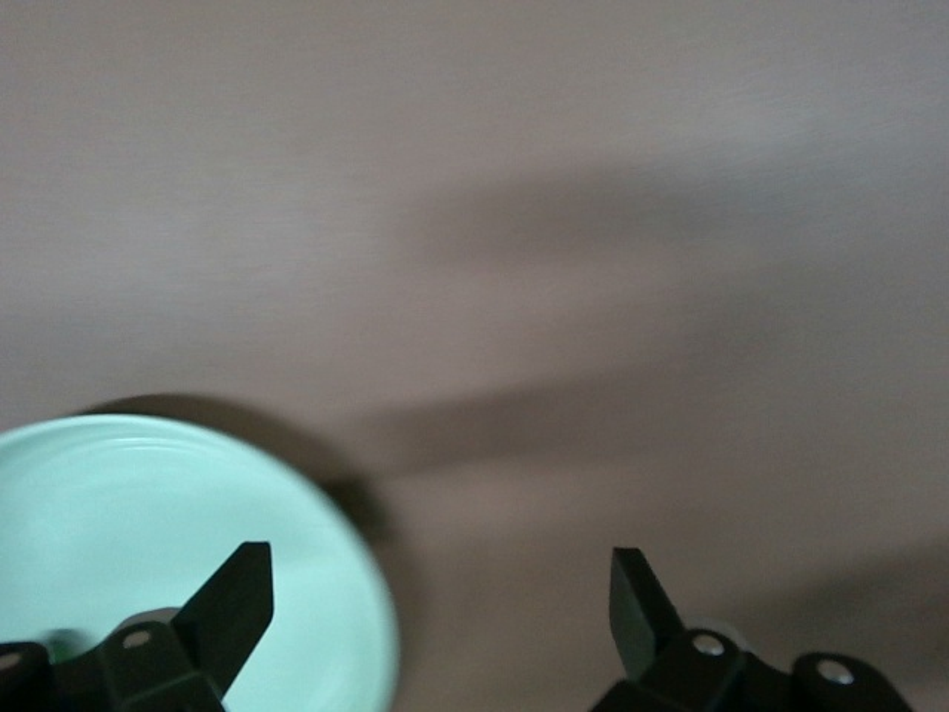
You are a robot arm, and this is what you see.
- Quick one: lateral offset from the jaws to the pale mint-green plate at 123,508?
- Left: 5.4 in
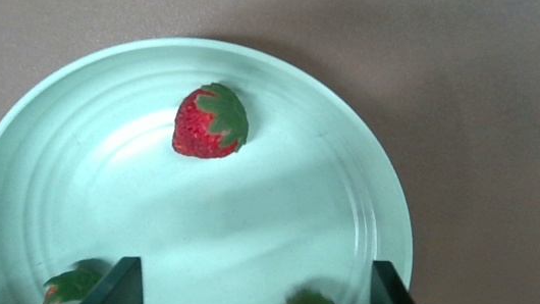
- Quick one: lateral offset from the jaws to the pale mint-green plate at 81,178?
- Left: 3.4 in
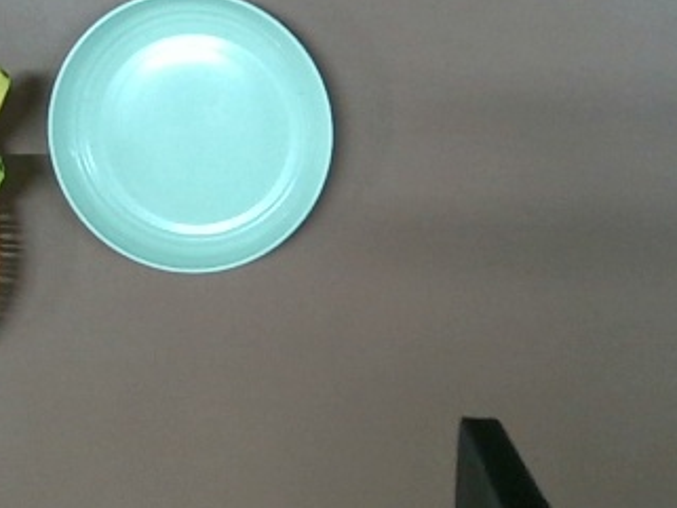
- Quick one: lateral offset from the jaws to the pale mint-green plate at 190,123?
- Left: 1.9 in
